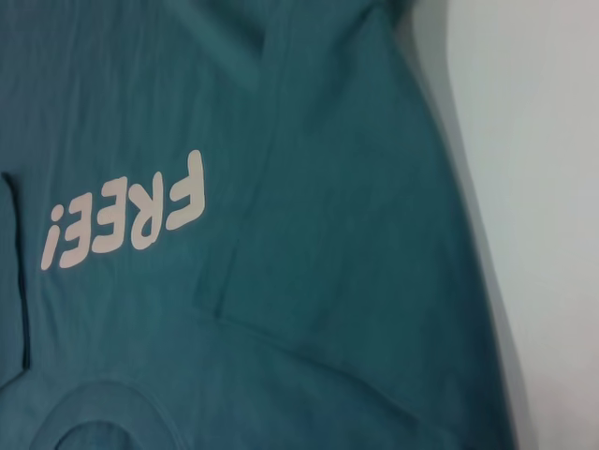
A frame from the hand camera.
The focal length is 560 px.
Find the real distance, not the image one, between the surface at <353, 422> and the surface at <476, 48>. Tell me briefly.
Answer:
roughly 17.3 cm
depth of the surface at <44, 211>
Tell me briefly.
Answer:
Roughly 46.1 cm from the viewpoint.
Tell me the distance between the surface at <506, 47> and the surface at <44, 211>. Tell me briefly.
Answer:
37.2 cm or so.
